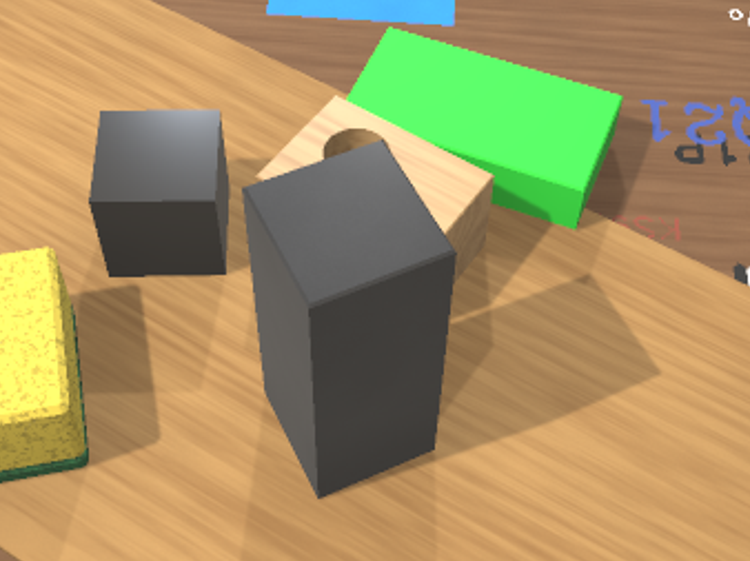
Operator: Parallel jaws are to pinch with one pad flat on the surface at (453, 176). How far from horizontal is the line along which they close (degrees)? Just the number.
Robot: 90
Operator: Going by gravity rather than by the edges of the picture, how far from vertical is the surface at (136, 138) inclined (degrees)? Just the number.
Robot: 90
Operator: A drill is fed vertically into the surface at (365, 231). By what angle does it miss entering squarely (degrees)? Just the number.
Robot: 0
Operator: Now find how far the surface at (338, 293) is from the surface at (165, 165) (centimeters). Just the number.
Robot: 12.5
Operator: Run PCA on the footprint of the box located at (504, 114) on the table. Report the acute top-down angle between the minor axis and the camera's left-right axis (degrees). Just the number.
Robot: 69
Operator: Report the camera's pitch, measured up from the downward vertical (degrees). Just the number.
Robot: 36
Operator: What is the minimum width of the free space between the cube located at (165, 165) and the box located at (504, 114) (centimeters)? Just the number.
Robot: 4.1
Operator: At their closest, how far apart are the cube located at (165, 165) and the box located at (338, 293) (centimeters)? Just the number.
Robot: 4.8
